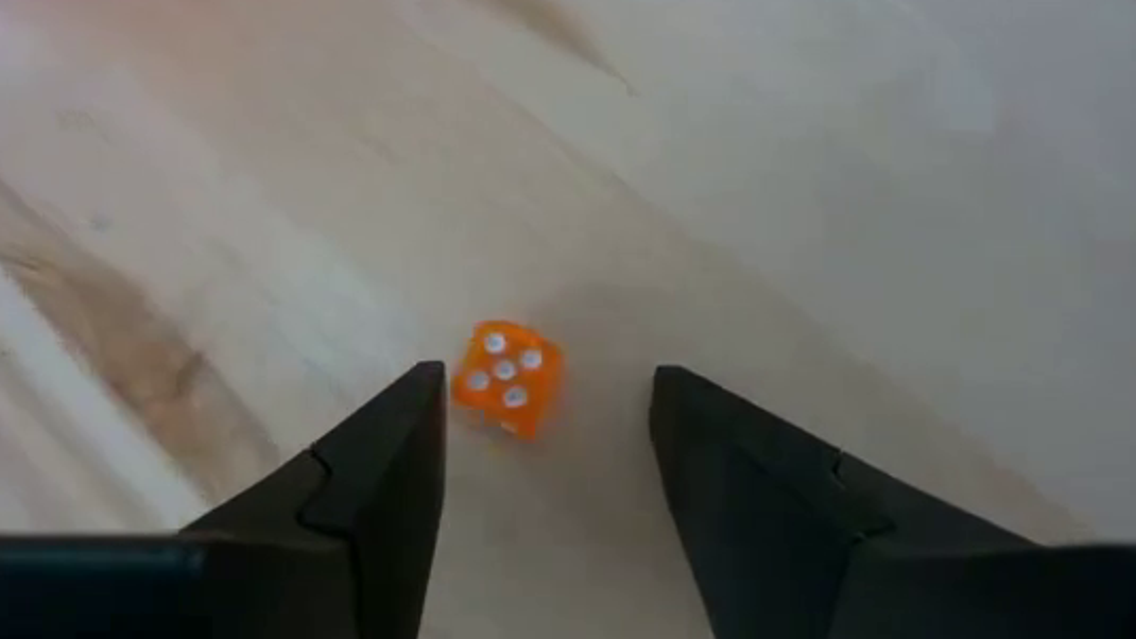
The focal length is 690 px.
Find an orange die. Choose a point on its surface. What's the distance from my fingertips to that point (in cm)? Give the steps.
Where the fingertips would meet: pixel (552, 408), depth ≈ 11.0 cm
Orange die: pixel (506, 378), depth ≈ 11.2 cm
Forward = object depth − fingertip depth = 11.2 − 11.0 = 0.2 cm
Right of the fingertips ≈ -0.7 cm
Down from the fingertips ≈ -0.4 cm
Distance = √(forward² + right² + down²) = √(0.2² + (-0.7)² + (-0.4)²) = 0.8 cm
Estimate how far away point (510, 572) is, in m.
0.11
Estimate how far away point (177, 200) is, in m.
0.13
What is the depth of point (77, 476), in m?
0.12
